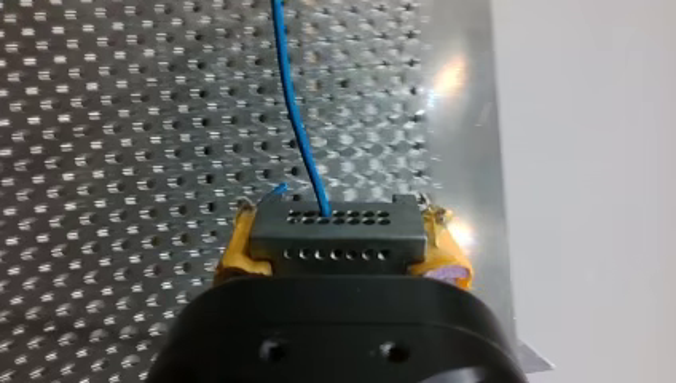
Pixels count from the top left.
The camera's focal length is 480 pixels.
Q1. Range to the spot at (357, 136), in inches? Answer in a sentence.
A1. The spot at (357, 136) appears at a camera distance of 14.0 inches.

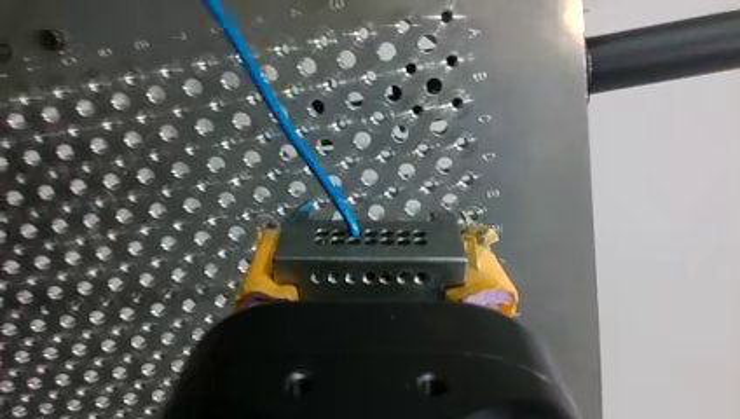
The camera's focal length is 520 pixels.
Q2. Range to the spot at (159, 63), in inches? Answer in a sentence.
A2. The spot at (159, 63) appears at a camera distance of 10.6 inches.

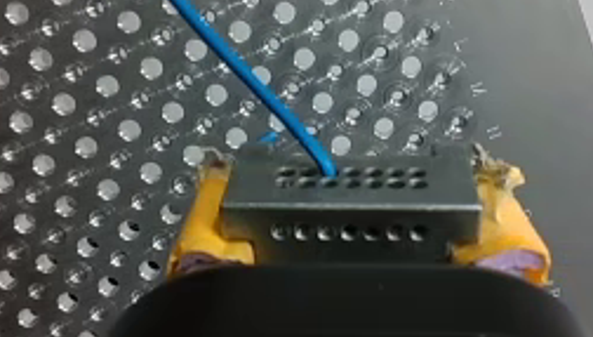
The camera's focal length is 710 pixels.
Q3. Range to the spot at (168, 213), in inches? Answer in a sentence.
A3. The spot at (168, 213) appears at a camera distance of 13.5 inches.

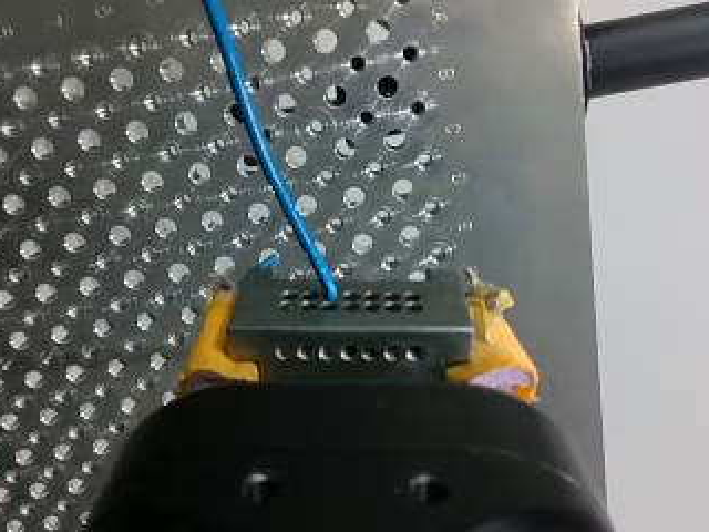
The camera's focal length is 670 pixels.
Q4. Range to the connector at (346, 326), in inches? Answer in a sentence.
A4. The connector at (346, 326) appears at a camera distance of 4.6 inches.

